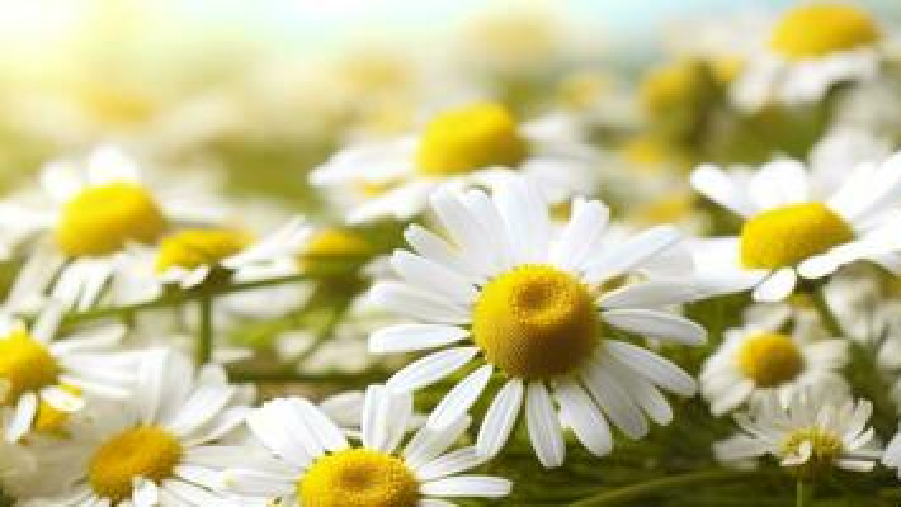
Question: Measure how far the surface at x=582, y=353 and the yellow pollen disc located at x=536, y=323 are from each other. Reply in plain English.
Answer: Around 0.5 cm, point to point.

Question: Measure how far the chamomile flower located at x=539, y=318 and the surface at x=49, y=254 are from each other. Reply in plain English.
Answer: Around 6.7 cm, point to point.

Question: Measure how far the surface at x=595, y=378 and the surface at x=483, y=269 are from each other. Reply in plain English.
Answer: Around 1.3 cm, point to point.

